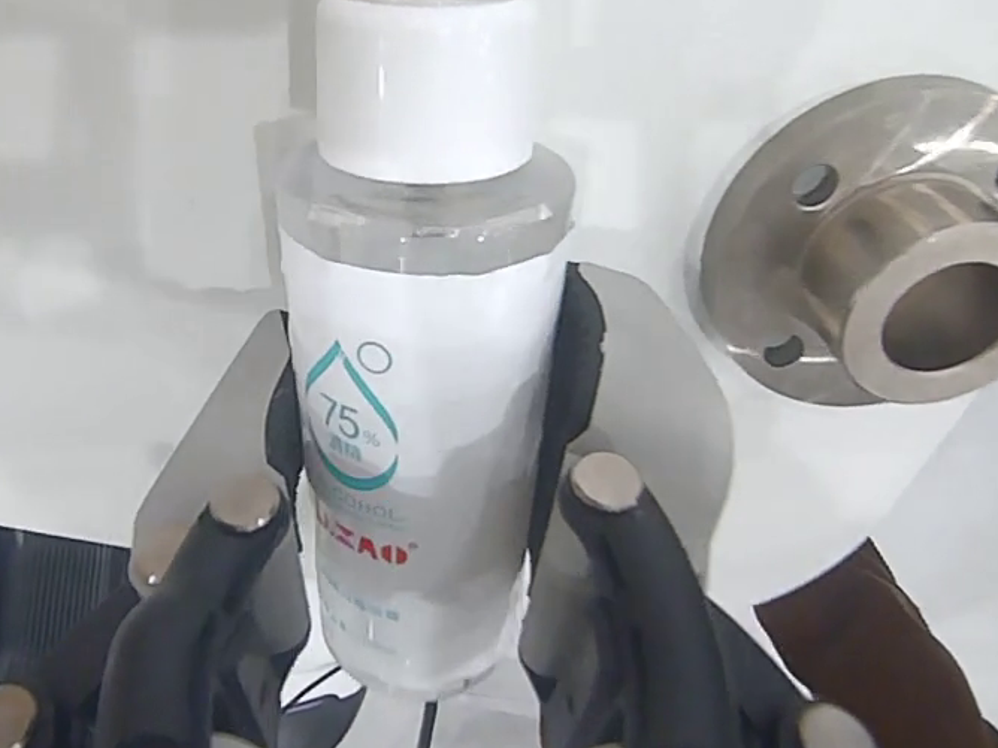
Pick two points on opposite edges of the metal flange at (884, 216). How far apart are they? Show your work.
True size ≈ 4.7 cm
Edge pixels: (880, 79), (891, 403)
Apparent size = √((891 - 880)² + (403 - 79)²) = 324 px
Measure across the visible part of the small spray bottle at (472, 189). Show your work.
True size ≈ 3.7 cm
Edge pixels: (290, 166), (571, 202)
Apparent size = √((571 - 290)² + (202 - 166)²) = 283 px
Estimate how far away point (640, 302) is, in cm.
11.1
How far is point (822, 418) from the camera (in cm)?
13.2
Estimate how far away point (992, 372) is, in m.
0.101
